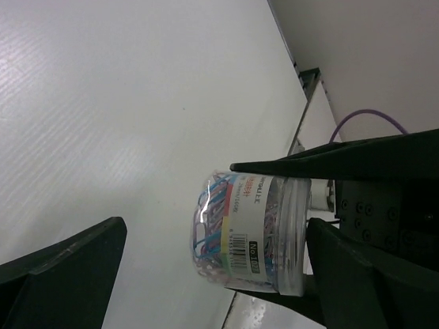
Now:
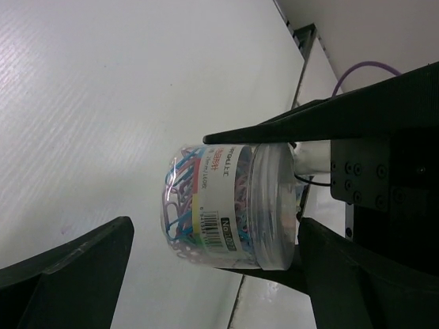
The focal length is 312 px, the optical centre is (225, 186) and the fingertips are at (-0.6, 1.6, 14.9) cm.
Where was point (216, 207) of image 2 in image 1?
[245, 231]
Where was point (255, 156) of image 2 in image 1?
[284, 188]
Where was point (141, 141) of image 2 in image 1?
[150, 160]
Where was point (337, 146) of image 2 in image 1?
[349, 187]
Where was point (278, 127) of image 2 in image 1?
[305, 164]
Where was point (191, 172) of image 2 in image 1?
[221, 196]
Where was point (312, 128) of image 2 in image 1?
[335, 169]
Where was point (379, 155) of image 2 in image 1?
[391, 199]
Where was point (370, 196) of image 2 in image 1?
[380, 236]
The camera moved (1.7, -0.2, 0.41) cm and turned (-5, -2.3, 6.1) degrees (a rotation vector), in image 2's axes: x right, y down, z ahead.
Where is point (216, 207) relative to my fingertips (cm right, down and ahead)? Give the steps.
In image 1: (245, 231)
Lens distortion: small
With the camera's turn undone = (245, 231) rotated by (5, 2.3, -6.1) degrees = (261, 201)
Disparity in x = 261 - 216 = 45 px
Pixels from centre = 261 - 225 = 36 px
Depth = (focal length * move right - pixels from centre * move ahead) / disparity = (312 * 1.7 - 36 * 0.41) / 45 = (530.4 - 14.76) / 45 = 515.64 / 45 = 11.5 cm
Right of the camera = (x - centre x) * depth / focal length = (216 - 225) * 11.5 / 312 = -0.3 cm
Down from the camera = (y - centre y) * depth / focal length = (207 - 186) * 11.5 / 312 = 0.8 cm
Offset = (right, down, depth) - fingertips = (-0.3, 0.8, 11.5) - (-0.6, 1.6, 14.9) = (0.3, -0.8, -3.4) cm
Is that point where the fingertips would close? no
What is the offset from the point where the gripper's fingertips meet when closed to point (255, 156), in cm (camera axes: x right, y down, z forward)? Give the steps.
In image 1: (284, 188)
Lens distortion: small
With the camera's turn undone = (284, 188) rotated by (5, 2.3, -6.1) degrees = (296, 154)
Disparity in x = 296 - 255 = 41 px
Pixels from centre = 296 - 225 = 71 px
Depth = (focal length * move right - pixels from centre * move ahead) / disparity = (312 * 1.7 - 71 * 0.41) / 41 = (530.4 - 29.11) / 41 = 501.29 / 41 = 12.2 cm
Right of the camera = (x - centre x) * depth / focal length = (255 - 225) * 12.2 / 312 = 1.2 cm
Down from the camera = (y - centre y) * depth / focal length = (156 - 186) * 12.2 / 312 = -1.2 cm
Offset = (right, down, depth) - fingertips = (1.2, -1.2, 12.2) - (-0.6, 1.6, 14.9) = (1.8, -2.8, -2.7) cm
Is that point where the fingertips would close? no
